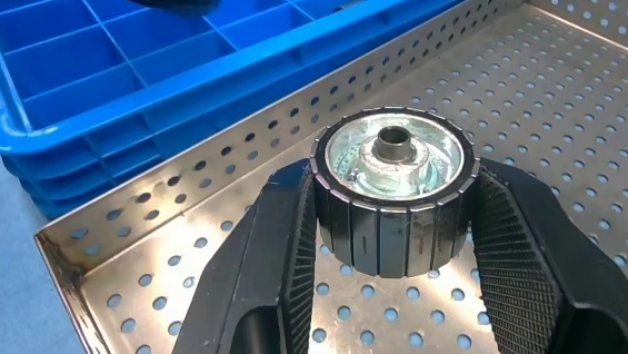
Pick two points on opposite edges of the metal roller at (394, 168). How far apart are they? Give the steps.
Real size ~ 3.9 cm
Opposite edges: (394, 108), (394, 277)
Apparent size = 277 - 108 = 169 px
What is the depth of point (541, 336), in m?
0.062
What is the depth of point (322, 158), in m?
0.095
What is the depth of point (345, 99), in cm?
28.4
